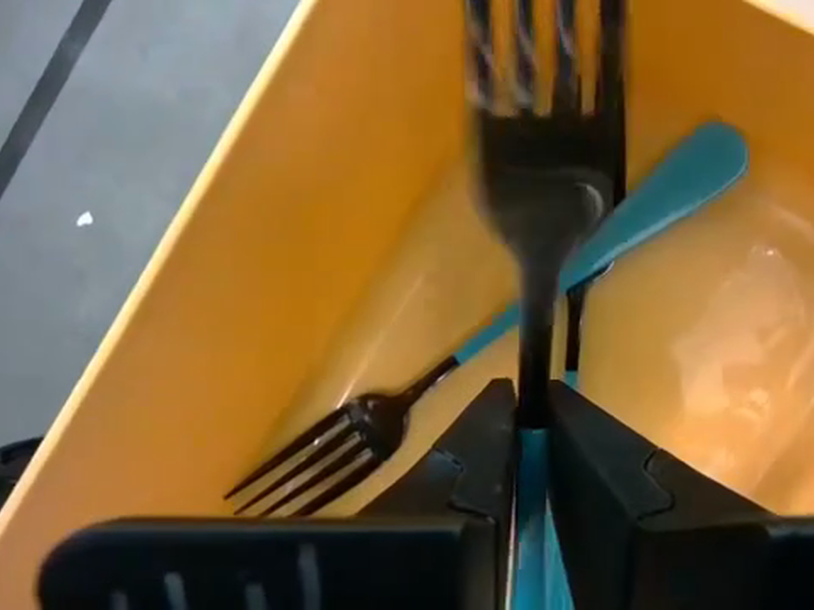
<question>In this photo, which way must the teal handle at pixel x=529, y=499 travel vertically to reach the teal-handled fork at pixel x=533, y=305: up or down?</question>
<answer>up</answer>
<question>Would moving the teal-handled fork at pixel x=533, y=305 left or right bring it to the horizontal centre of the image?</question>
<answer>left</answer>
